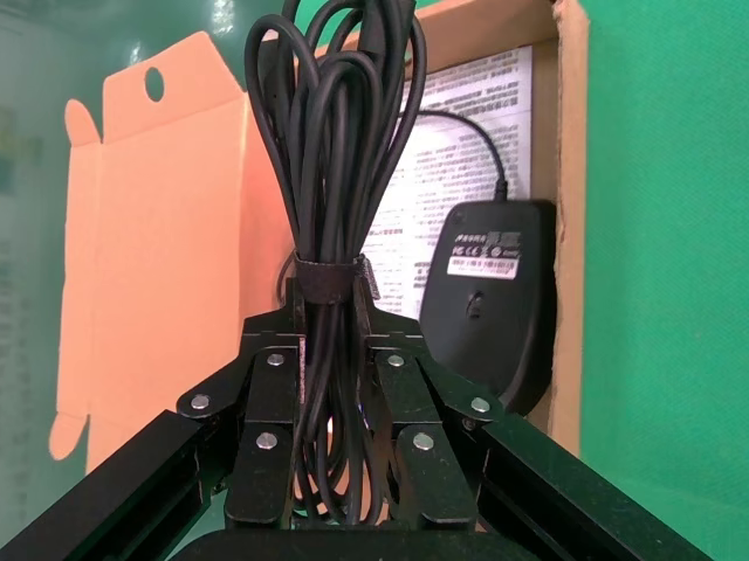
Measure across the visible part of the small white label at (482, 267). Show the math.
Real span ≈ 3.1 cm
Opposite edges: (448, 266), (516, 269)
Span in pixels = sqrt((516 - 448)^2 + (269 - 266)^2) = 68 px
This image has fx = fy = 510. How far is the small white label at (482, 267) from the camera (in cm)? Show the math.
Distance = focal length * real span / span in pixels = 510 * 3.1 / 68 = 23.2 cm
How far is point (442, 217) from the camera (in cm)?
25.6
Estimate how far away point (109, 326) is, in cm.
39.6
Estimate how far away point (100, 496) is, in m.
0.08
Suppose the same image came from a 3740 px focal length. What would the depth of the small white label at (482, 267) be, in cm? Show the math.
Distance = focal length * real span / span in pixels = 3740 * 3.1 / 68 = 170.5 cm
